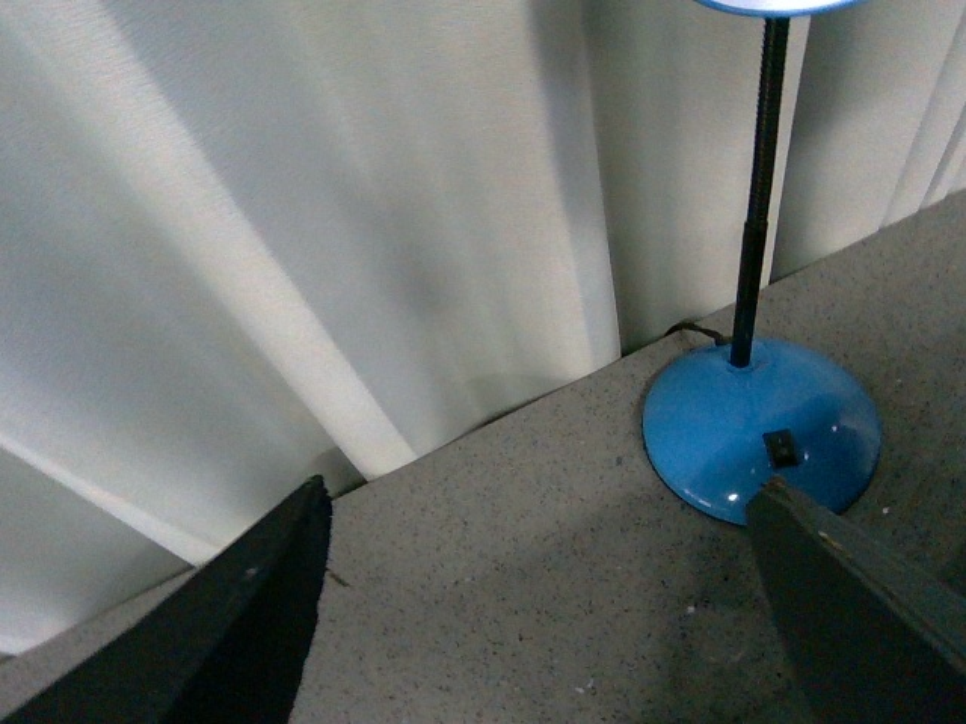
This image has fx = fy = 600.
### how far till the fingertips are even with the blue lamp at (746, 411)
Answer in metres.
The blue lamp at (746, 411) is 0.232m ahead.

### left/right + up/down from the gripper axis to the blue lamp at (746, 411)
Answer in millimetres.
It's 155mm right and 138mm down in the gripper's frame.

